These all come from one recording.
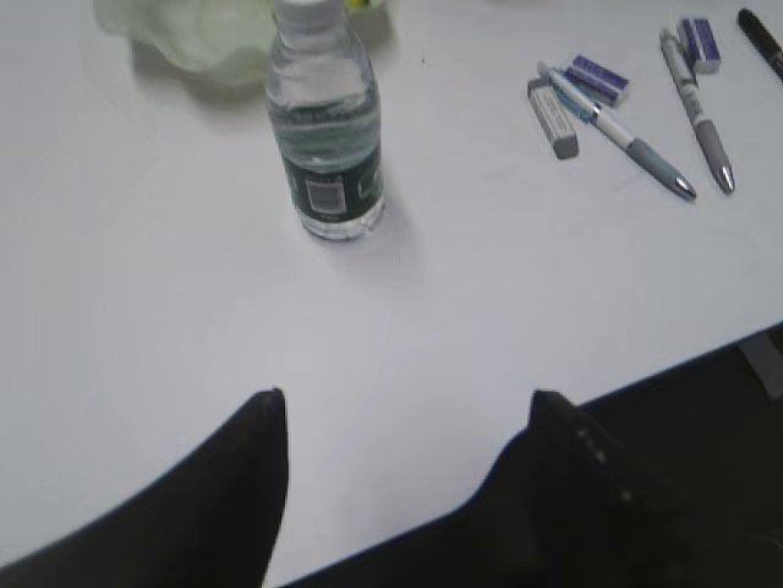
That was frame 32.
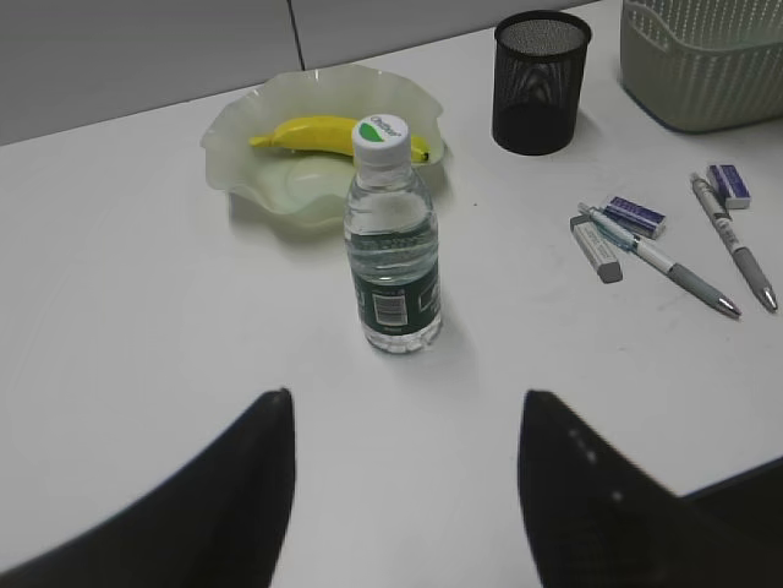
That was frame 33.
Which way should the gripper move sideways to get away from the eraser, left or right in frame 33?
left

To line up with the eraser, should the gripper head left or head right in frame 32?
right

